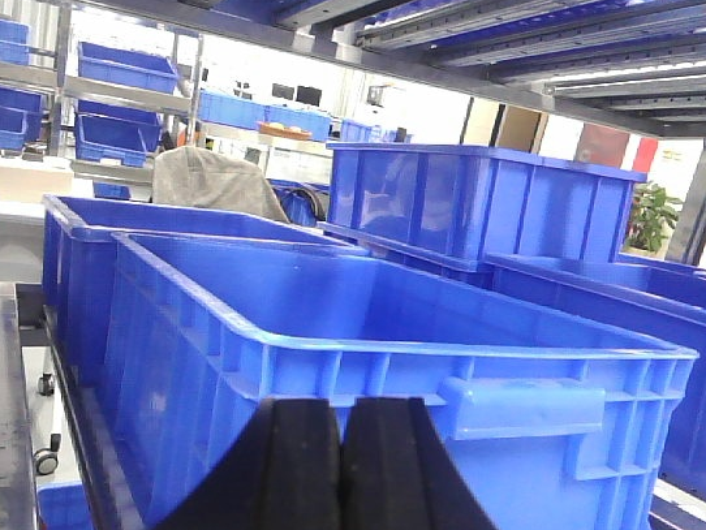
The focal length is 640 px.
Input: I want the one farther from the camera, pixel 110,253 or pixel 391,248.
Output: pixel 391,248
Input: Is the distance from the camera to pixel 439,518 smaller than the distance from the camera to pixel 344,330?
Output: yes
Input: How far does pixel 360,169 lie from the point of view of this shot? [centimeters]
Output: ~109.5 centimeters
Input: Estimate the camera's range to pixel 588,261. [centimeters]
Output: ~99.3 centimeters
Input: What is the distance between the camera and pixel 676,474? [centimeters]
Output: ~72.5 centimeters
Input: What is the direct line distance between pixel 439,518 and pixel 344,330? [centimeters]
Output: ~67.2 centimeters
